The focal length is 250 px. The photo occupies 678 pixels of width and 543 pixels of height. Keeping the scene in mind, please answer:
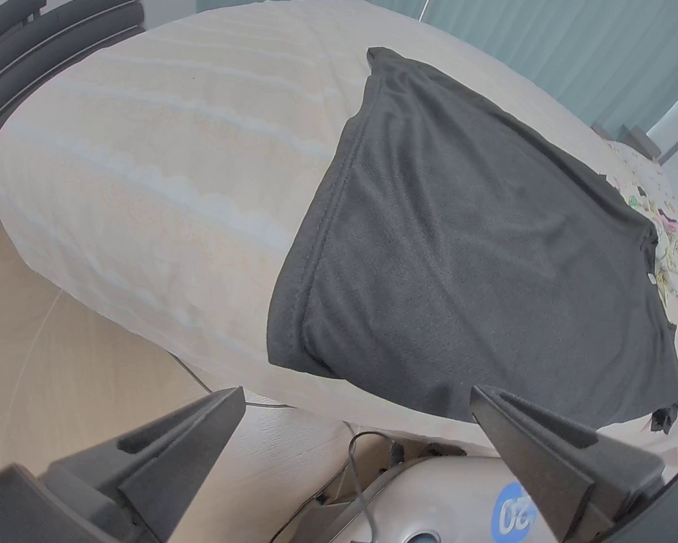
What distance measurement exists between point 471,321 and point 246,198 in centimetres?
14.3

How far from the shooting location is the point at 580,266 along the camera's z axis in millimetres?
166

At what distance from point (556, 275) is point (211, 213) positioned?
24.1cm

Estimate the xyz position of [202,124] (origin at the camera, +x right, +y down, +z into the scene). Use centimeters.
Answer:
(-10.1, -10.7, 15.3)

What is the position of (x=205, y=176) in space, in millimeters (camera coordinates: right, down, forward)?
(-81, -57, 134)

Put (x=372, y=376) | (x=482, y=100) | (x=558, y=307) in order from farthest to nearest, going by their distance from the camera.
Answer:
(x=482, y=100) > (x=558, y=307) > (x=372, y=376)

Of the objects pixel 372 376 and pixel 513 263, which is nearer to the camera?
pixel 372 376

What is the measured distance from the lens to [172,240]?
12.0 centimetres

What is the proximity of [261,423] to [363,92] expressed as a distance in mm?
580

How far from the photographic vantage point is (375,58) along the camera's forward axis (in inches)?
10.90

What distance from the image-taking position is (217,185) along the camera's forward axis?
13.3 cm

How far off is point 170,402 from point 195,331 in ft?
1.41

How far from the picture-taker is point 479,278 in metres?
0.14

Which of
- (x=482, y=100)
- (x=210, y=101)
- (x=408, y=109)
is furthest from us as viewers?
(x=482, y=100)

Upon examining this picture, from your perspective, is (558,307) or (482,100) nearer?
(558,307)

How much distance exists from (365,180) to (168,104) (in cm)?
17.9

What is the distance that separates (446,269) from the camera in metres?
0.13

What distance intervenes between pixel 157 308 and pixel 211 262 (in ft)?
0.20

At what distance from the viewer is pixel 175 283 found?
0.12 metres

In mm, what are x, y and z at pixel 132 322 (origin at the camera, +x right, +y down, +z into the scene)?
(-179, 44, 176)

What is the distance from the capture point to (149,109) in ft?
0.50

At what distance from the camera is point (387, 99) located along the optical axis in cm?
21.4
